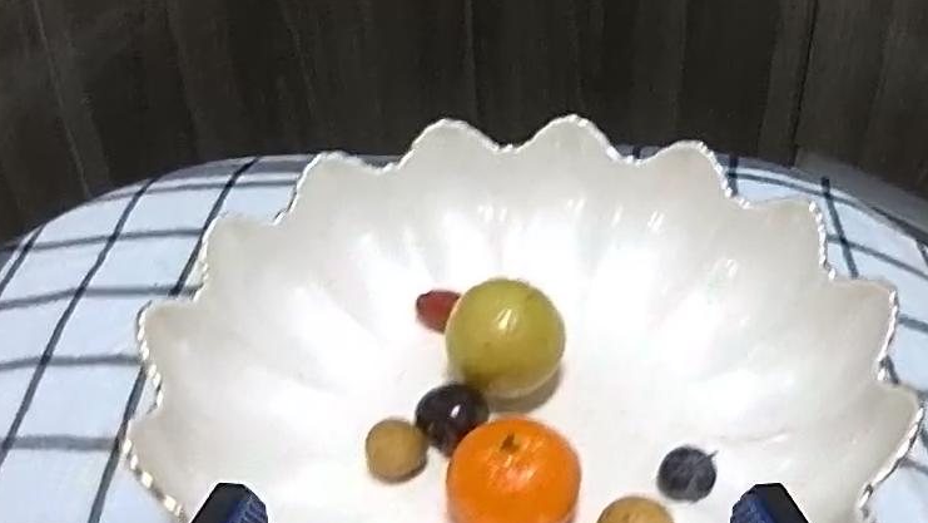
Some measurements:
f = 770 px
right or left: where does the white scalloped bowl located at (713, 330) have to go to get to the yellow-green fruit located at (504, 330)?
Left.

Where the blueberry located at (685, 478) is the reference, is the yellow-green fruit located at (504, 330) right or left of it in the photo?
Left.

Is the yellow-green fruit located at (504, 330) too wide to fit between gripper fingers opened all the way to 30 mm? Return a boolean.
True

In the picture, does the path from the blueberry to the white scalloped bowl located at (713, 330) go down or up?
Up.

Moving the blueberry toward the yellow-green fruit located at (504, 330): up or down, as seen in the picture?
Up.

